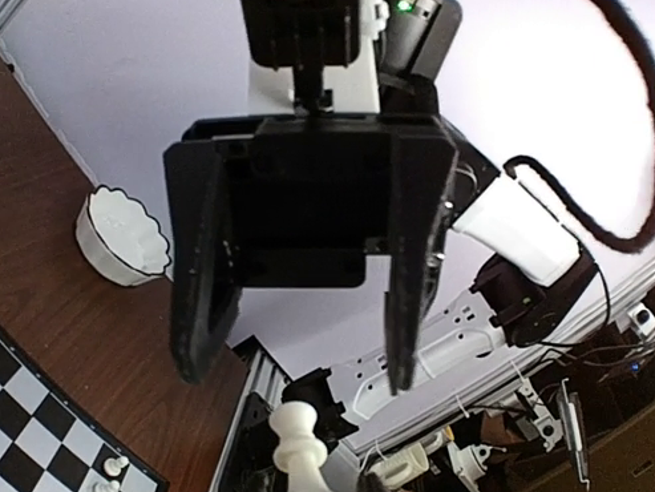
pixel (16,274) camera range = 36.7 centimetres.
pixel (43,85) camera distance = 59.5 centimetres.
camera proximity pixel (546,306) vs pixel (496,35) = Pixel (546,306).
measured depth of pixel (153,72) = 59.4 centimetres.
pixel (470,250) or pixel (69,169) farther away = Pixel (470,250).
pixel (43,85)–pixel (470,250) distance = 73.5 centimetres.
